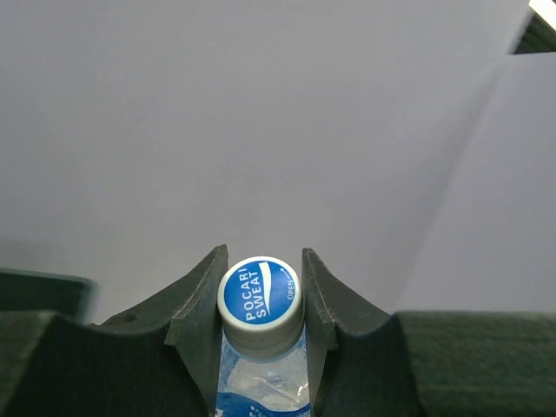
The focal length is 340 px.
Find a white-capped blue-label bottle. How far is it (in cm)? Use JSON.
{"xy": [263, 382], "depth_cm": 14.1}
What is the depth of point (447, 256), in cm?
79.0
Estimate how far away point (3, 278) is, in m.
0.443
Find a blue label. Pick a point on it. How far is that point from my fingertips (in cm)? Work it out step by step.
Where the fingertips would meet: pixel (265, 256), depth ≈ 14.9 cm
Blue label: pixel (259, 291), depth ≈ 11.6 cm
Forward = object depth − fingertip depth = 11.6 − 14.9 = -3.3 cm
Right of the fingertips ≈ -0.1 cm
Down from the fingertips ≈ 0.8 cm
Distance = √(forward² + right² + down²) = √((-3.3)² + (-0.1)² + 0.8²) = 3.4 cm
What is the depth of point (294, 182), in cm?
68.5
